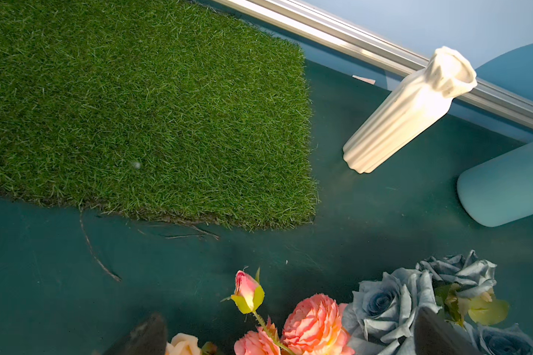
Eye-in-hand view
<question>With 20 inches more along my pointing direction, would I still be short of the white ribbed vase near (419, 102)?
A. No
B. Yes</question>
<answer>A</answer>
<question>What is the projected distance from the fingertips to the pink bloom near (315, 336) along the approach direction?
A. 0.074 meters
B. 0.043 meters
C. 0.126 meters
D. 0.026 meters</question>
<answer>A</answer>
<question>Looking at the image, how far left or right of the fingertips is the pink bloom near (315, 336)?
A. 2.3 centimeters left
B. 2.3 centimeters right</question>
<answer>B</answer>
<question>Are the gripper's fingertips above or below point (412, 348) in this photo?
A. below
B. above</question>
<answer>B</answer>
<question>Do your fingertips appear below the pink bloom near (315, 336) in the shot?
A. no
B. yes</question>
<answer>A</answer>
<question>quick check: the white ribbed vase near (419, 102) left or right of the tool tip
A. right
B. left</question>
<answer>A</answer>
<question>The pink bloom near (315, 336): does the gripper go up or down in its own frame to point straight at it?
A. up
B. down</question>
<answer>B</answer>
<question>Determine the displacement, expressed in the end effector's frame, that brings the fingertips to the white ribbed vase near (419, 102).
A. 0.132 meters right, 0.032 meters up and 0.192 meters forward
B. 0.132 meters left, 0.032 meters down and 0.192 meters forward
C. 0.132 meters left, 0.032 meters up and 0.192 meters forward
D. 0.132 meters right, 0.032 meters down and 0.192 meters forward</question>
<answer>A</answer>
